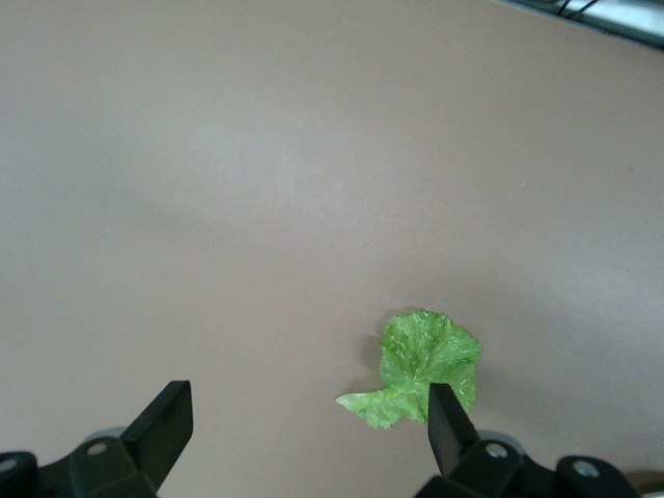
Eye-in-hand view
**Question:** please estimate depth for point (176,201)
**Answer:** The depth is 48.7 cm.

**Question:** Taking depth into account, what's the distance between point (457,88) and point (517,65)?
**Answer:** 6.5 cm

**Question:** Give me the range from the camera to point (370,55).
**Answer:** I'd say 44.4 cm.

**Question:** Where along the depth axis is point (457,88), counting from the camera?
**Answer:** It's 43.3 cm away.

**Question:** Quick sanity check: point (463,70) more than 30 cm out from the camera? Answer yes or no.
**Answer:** Yes.

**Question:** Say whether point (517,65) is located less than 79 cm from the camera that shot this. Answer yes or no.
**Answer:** Yes.

